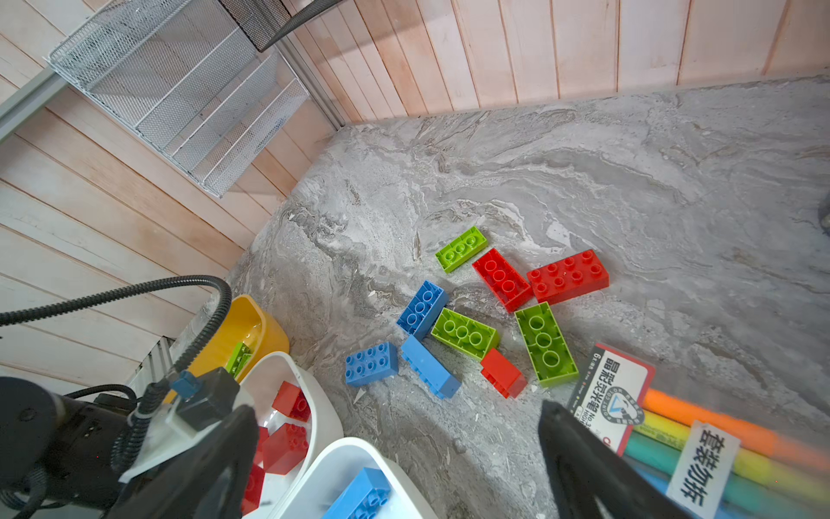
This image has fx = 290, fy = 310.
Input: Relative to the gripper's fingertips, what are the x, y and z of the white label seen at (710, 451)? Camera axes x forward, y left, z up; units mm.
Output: (88, -199, -65)
